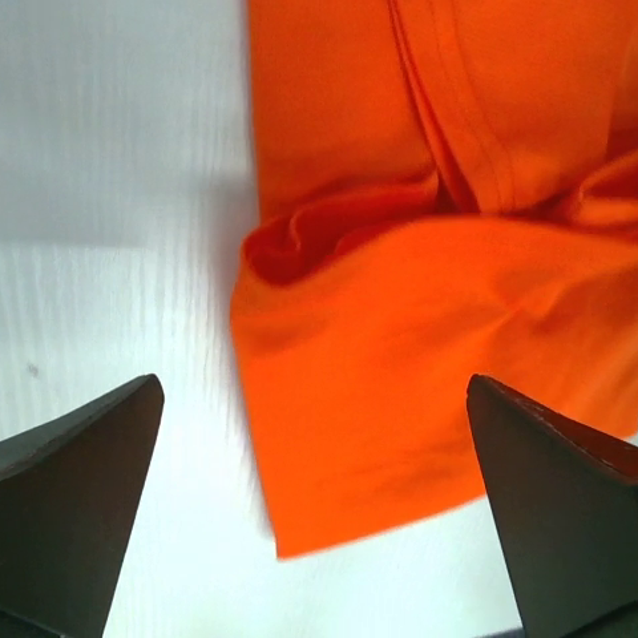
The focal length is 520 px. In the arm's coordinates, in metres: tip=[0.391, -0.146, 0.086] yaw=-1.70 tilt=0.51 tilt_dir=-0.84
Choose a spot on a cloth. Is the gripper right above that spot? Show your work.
Cloth: at (499, 180)
Going straight down, the gripper lands at: (249, 305)
Offset right in the picture ≈ 0.094 m
Offset up in the picture ≈ 0.043 m
Picture right, in the arm's axes = (cos(yaw), sin(yaw)) = (cos(-1.70), sin(-1.70)) = (-0.129, -0.992)
Picture up, in the arm's axes = (-sin(yaw), cos(yaw)) = (0.992, -0.129)
Move = offset right · picture right + offset up · picture up = 0.094 · (-0.129, -0.992) + 0.043 · (0.992, -0.129) = (0.031, -0.099) m
Target = tip + move = (0.391, -0.146) + (0.031, -0.099) = (0.422, -0.245) m
Length of the move = √(0.031² + (-0.099)²) = 0.104 m
Lined up (within 0.02 m)? 0.104 ≥ 0.02, so no
